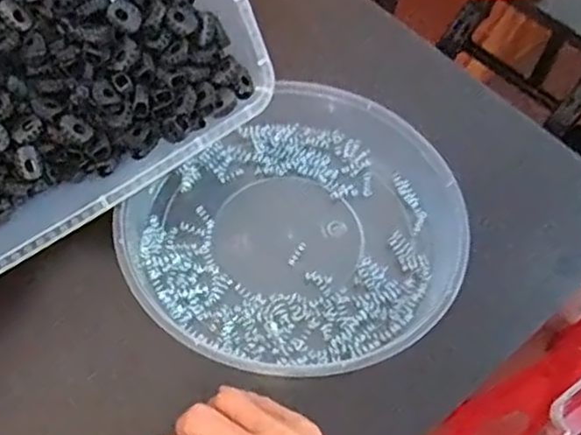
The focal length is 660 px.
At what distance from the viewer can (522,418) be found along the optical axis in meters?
1.07

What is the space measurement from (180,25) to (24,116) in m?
0.12

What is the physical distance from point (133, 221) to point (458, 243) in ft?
0.75

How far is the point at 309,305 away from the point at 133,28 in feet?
0.71

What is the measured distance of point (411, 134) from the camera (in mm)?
504

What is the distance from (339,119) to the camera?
0.52 meters

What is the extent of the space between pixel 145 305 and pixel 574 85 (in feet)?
1.96

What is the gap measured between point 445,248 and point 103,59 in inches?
10.37

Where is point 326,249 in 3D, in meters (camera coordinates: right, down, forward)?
(0.025, 0.024, 0.475)

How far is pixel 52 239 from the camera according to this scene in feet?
1.29

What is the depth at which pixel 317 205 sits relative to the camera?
0.50 metres

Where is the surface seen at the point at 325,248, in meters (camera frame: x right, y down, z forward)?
(0.025, 0.023, 0.475)

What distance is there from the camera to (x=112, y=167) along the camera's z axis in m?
0.43

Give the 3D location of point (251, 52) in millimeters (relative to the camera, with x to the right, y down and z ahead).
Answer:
(-28, -111, 459)

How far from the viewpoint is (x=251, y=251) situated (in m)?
0.47

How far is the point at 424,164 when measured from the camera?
19.64 inches

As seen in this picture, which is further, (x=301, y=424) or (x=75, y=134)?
(x=75, y=134)

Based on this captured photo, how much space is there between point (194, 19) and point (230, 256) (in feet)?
0.52

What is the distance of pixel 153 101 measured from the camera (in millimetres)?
433
